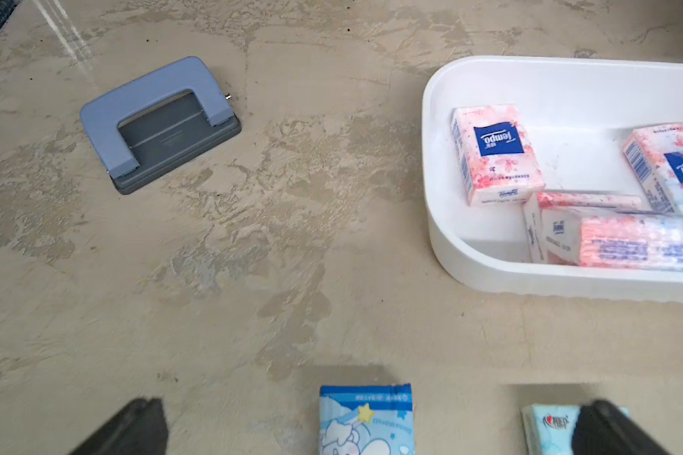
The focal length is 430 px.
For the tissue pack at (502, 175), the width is 5.2cm.
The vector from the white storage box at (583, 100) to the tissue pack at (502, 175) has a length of 10.0cm.
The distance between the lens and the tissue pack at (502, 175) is 30.4cm.
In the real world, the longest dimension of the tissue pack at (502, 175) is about 7.3cm.
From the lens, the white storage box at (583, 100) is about 34.0cm away.
